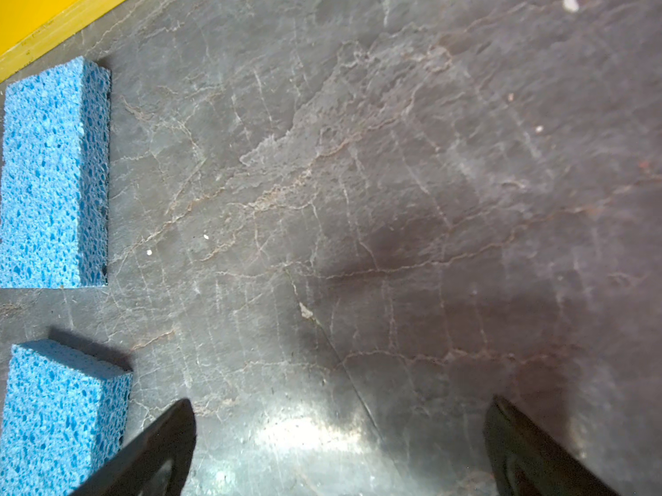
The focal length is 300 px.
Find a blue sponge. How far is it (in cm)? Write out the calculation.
Position in the image: (53, 230)
Opposite edges: (51, 288), (56, 67)
Span in pixels = √((56 − 51)² + (288 − 67)²) = 221 px
True span ≈ 11.8 cm
Distance from the camera = focal length × true span ÷ span in pixels = 300 × 11.8 ÷ 221 = 16.0 cm
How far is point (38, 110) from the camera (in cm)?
17.5
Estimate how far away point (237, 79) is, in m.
0.14
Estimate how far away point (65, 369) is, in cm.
15.4
